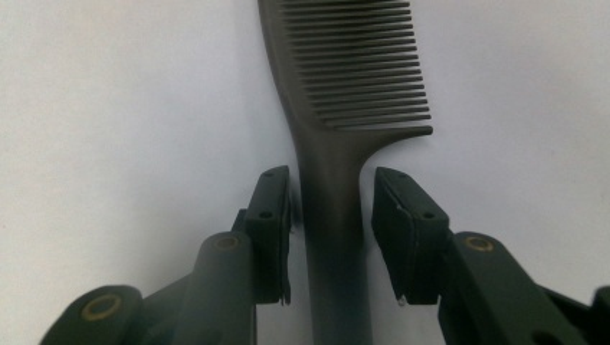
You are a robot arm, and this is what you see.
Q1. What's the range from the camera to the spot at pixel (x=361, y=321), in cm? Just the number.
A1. 8.6

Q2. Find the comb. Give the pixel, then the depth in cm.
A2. (x=346, y=92), 8.7 cm

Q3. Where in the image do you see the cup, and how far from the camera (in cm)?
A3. not in the image

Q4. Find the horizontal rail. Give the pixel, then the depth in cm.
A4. not in the image

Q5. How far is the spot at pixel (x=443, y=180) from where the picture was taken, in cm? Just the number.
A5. 10.7

